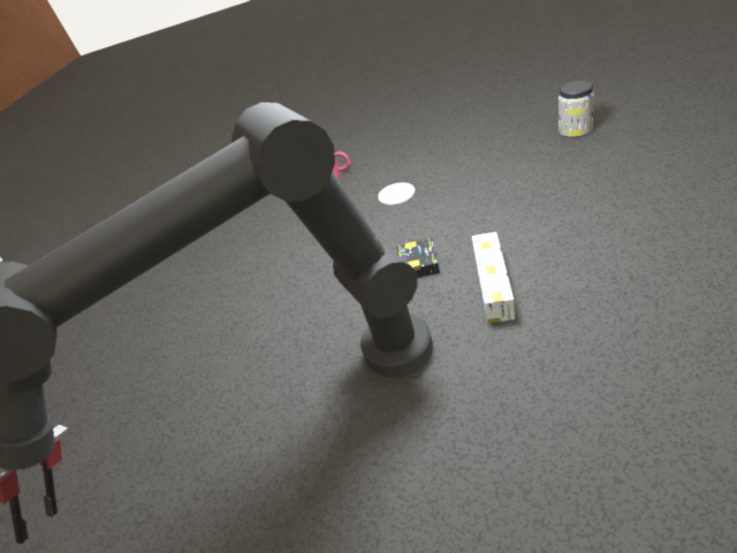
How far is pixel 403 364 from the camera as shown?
28.62 inches

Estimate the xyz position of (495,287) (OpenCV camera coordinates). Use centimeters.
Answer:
(20.5, 1.8, 77.7)

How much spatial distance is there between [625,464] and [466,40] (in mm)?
1813

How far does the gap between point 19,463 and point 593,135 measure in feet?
4.04

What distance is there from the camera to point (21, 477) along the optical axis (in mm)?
792

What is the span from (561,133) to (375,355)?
2.565 feet

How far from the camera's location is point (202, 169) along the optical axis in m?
0.50

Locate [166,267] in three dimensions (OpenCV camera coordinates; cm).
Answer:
(-49.7, -2.1, 118.7)

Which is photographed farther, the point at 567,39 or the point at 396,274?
the point at 567,39

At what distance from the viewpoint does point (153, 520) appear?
67.0cm

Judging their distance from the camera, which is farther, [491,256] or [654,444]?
[491,256]

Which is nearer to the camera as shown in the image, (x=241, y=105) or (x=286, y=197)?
(x=286, y=197)

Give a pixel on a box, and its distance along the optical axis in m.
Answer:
[493,279], 0.793 m

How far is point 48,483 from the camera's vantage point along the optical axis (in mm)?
600

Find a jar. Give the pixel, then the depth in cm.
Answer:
(576, 108), 110.9 cm

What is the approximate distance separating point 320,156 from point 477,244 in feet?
1.45

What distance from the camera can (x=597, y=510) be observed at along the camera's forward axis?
0.54 m

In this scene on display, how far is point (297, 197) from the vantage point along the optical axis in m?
0.52

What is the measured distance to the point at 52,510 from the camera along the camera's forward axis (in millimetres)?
616

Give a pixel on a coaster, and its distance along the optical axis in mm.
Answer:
(396,194), 1164 mm
